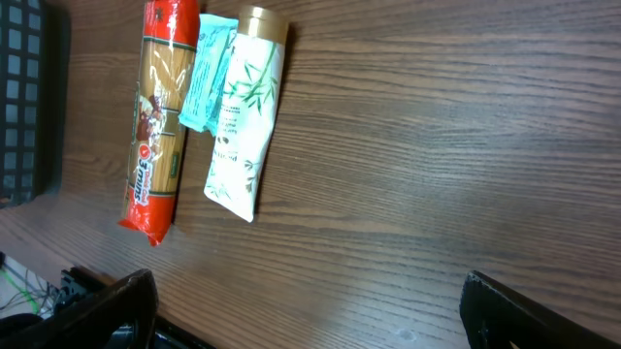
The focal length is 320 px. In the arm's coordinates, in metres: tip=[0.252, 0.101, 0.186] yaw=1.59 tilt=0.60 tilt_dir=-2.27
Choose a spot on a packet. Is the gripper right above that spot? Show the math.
Packet: at (218, 28)
Where the gripper would land: (414, 203)
Error right in the picture: about -0.207 m
Error up in the picture: about 0.180 m
Picture right, in the arm's axes = (cos(yaw), sin(yaw)) = (cos(1.59), sin(1.59)) = (-0.019, 1.000)
Picture up, in the arm's axes = (-sin(yaw), cos(yaw)) = (-1.000, -0.019)
Move = error right * picture right + error up * picture up = -0.207 * (-0.019, 1.000) + 0.180 * (-1.000, -0.019) = (-0.176, -0.210) m
Target = tip + move = (0.252, 0.101) + (-0.176, -0.210) = (0.076, -0.109) m
Length of the move = sqrt((-0.176)^2 + (-0.210)^2) = 0.274 m
Lined up (within 0.02 m)? 0.274 >= 0.02, so no
